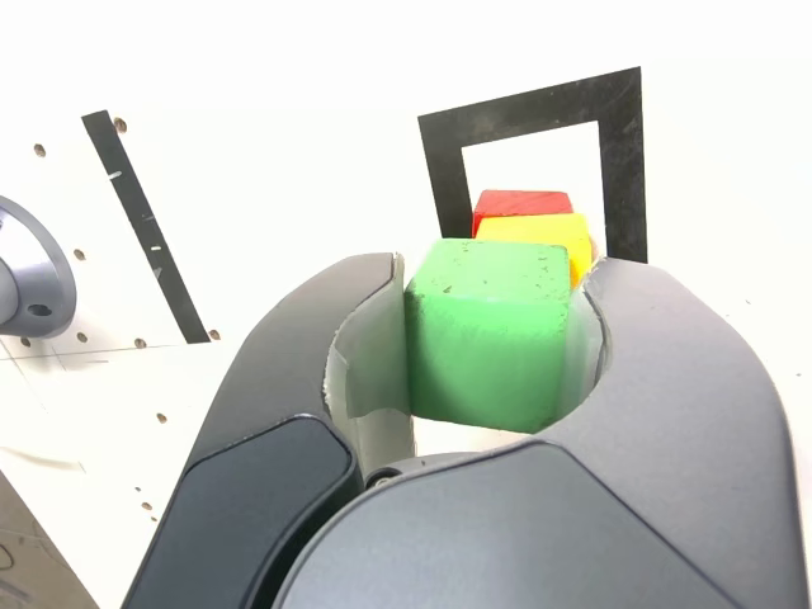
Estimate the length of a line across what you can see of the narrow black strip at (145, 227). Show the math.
Actual span ≈ 14.9 cm
Opposite edges: (94, 114), (197, 342)
Span in pixels = √((197 - 94)² + (342 - 114)²) = 250 px
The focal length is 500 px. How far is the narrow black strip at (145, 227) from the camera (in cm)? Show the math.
Distance = focal length × actual span / span in pixels = 500 × 14.9 / 250 = 29.8 cm
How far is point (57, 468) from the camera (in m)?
0.447
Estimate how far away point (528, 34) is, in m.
0.209
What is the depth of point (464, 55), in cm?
21.8
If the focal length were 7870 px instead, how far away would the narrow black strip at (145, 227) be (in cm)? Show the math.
Distance = focal length × actual span / span in pixels = 7870 × 14.9 / 250 = 469.1 cm
